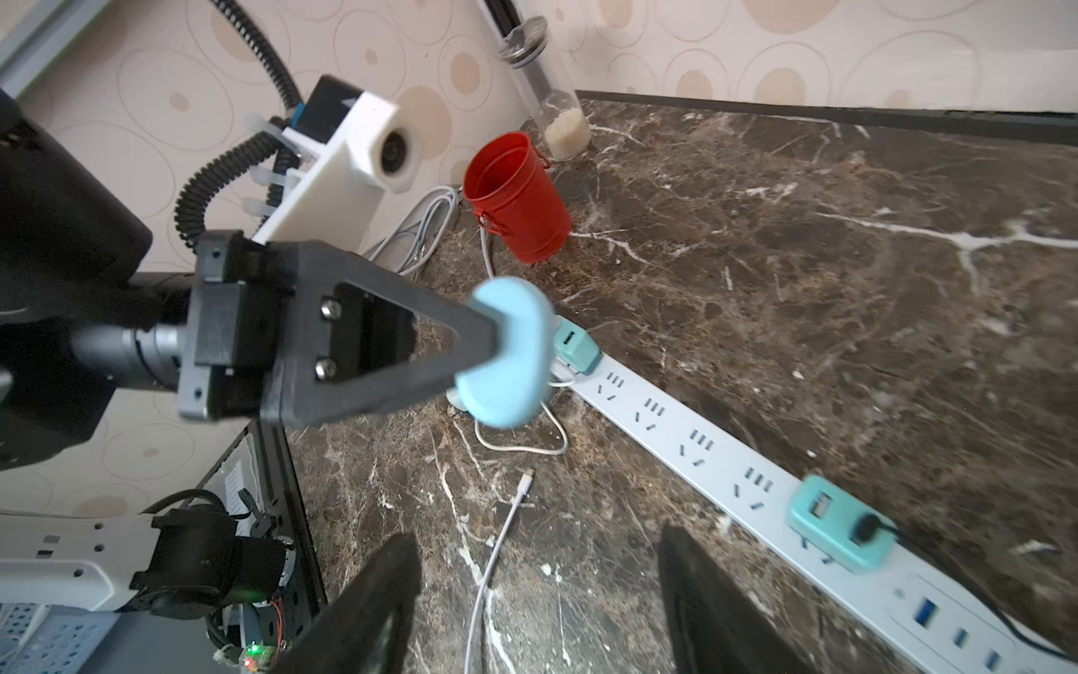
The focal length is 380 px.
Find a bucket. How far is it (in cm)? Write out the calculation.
Location: (518, 206)
Edge pixels: (479, 221), (551, 181)
Size in pixels = sqrt((551 - 479)**2 + (221 - 181)**2) = 82 px
Physical size ~ 9.6 cm
Depth = focal length * physical size / size in pixels = 380 * 9.6 / 82 = 44.5 cm
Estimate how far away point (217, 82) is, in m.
0.480
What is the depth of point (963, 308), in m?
0.264
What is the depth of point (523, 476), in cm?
36.4
